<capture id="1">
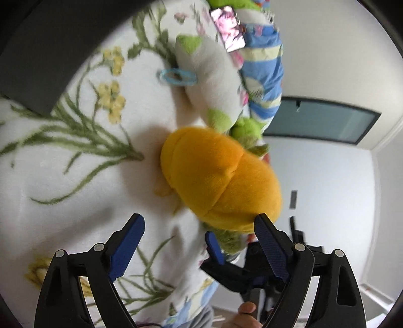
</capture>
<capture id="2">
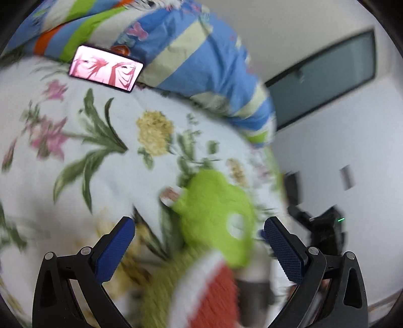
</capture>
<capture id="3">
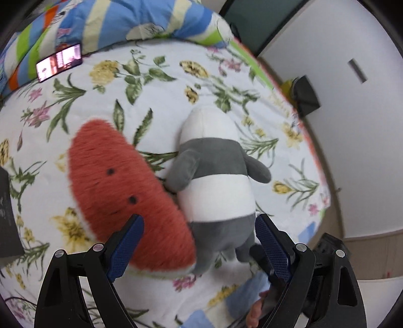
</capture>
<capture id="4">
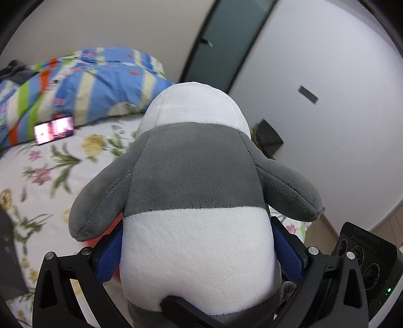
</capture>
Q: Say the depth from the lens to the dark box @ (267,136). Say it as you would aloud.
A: One hundred sixty centimetres.
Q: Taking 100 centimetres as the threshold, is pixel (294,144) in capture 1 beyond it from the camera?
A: Yes.
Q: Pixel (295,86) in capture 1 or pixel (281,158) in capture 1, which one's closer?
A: Pixel (295,86) in capture 1.
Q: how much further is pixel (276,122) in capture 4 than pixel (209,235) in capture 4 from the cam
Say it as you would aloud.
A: One hundred fifty-seven centimetres.
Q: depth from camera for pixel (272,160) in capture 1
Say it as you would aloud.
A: Two hundred five centimetres.
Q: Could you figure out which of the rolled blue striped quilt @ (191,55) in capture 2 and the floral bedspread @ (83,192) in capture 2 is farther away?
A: The rolled blue striped quilt.
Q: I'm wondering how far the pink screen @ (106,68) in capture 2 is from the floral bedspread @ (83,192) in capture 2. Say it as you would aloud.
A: Twenty-four centimetres.
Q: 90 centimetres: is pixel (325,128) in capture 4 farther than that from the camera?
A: Yes.
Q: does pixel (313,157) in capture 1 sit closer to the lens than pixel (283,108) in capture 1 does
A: No.
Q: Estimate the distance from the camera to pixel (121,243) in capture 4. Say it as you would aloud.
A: Nine centimetres.
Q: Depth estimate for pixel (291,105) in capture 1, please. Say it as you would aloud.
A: One hundred thirty-six centimetres.
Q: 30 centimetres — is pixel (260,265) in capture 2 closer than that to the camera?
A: Yes.
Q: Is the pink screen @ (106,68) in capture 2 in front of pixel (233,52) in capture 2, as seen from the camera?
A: Yes.
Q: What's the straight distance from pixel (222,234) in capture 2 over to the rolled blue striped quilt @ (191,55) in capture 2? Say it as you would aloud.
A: Thirty-three centimetres.
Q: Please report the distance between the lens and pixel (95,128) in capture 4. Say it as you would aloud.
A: Forty-four centimetres.
